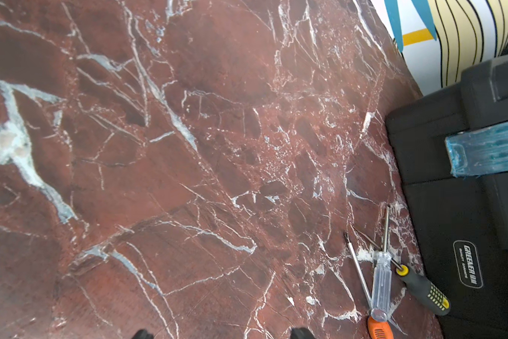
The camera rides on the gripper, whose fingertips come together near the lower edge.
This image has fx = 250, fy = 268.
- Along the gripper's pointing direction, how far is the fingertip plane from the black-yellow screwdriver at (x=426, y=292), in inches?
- 6.9 in from the fingertips.
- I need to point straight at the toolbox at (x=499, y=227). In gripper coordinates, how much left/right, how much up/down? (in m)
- To center the toolbox at (x=499, y=227) on the tool axis, the gripper moves 0.305 m to the right and 0.066 m down.
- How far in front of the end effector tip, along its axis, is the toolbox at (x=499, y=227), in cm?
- Looks like 16.9 cm.
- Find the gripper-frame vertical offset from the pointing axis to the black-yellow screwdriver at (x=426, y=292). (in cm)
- The up/down offset of the black-yellow screwdriver at (x=426, y=292) from the tool axis, in the gripper's frame, is 16.4 cm down.
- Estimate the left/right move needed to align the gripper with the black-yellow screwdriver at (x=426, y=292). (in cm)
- 26.5 cm to the right, more or less.
